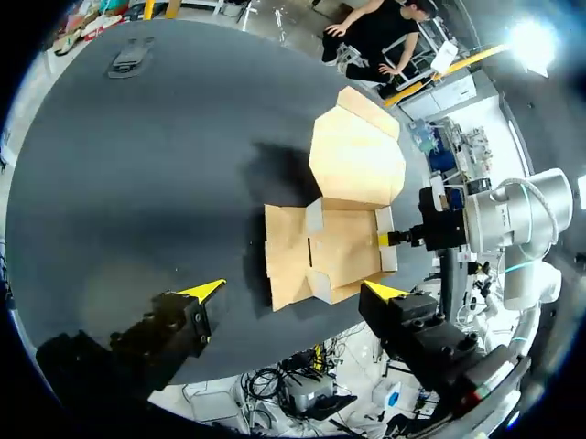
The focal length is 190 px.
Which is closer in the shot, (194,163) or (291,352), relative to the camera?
(194,163)

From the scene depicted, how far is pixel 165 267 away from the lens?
17.4 centimetres

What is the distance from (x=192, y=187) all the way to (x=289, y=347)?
259 millimetres

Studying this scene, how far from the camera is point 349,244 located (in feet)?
1.104

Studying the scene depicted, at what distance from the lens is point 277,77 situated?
0.328m

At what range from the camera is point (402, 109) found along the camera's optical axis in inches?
126.52

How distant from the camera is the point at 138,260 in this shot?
15.7 centimetres

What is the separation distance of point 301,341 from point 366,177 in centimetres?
28.6

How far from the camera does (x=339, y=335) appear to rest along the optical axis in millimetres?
1247

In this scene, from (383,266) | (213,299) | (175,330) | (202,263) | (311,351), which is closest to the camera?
(175,330)

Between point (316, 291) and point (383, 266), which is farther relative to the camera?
point (383, 266)

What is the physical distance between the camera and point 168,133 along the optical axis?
0.199 m

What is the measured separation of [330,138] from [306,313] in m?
0.256

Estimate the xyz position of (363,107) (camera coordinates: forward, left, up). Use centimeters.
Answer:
(26.4, -11.2, 17.4)

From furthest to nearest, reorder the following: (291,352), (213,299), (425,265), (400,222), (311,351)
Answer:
1. (311,351)
2. (425,265)
3. (400,222)
4. (291,352)
5. (213,299)

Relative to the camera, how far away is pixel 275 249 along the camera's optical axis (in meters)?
0.250

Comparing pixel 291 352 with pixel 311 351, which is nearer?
pixel 291 352

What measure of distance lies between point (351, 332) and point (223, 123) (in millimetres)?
1649

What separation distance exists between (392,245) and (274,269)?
0.240 m

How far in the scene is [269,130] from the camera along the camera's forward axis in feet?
0.947

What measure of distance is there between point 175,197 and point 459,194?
4.647 m

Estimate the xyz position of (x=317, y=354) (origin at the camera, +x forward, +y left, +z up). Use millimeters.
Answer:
(1057, -154, -951)

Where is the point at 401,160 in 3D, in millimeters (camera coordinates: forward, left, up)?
(355, -227, 115)
